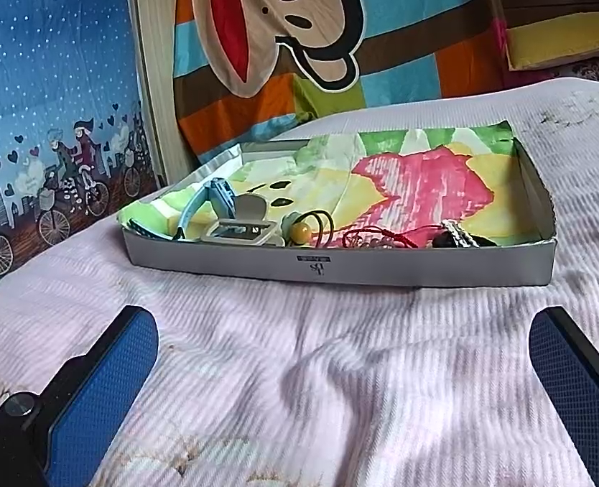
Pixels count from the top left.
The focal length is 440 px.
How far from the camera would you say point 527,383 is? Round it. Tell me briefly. The estimated depth of point 527,383 from the camera is 8 in.
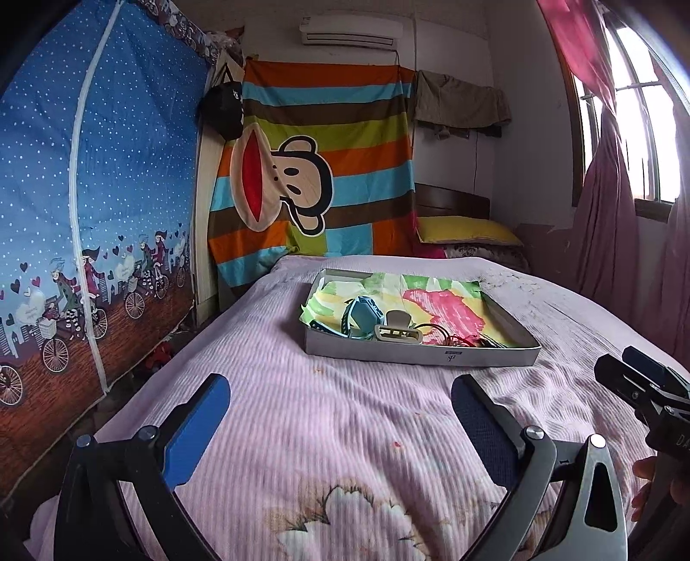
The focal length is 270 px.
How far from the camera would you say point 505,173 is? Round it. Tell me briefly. The estimated depth of point 505,173 from the camera is 61 in.
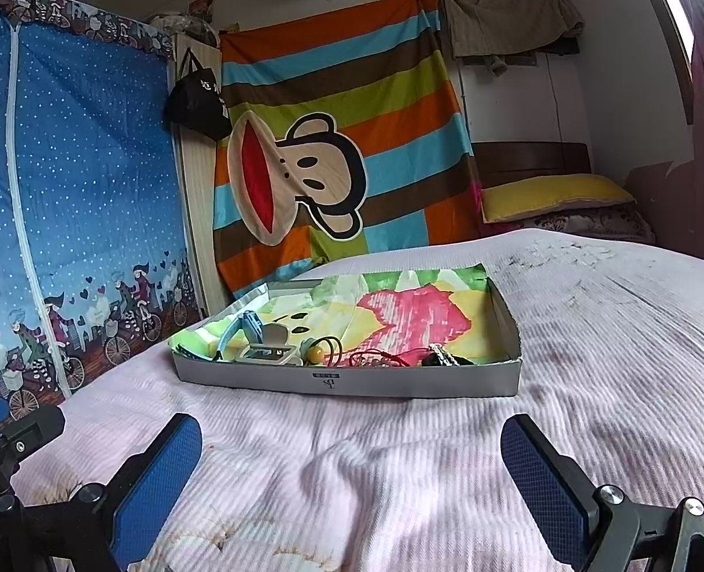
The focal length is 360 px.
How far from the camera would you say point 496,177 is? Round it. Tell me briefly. The estimated depth of point 496,177 from the camera is 65 in.
